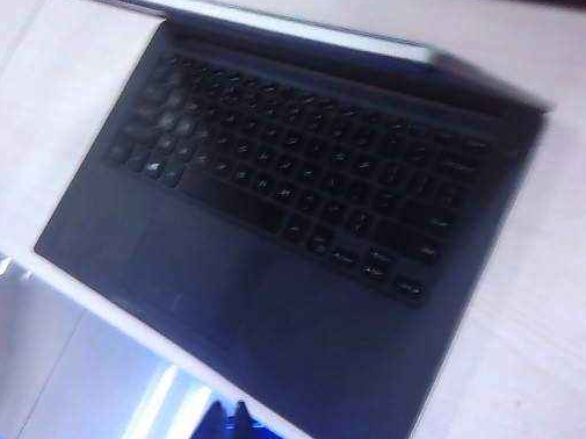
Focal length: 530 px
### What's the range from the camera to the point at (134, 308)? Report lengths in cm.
Somewhere near 37.5 cm.

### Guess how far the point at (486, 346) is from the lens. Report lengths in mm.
The depth is 292 mm.

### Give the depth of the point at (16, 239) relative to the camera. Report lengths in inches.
Depth: 17.9 in.

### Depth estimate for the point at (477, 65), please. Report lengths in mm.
Somewhere near 345 mm.

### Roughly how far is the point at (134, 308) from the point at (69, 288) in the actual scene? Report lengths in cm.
It's about 7.0 cm.

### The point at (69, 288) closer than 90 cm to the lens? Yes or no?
yes

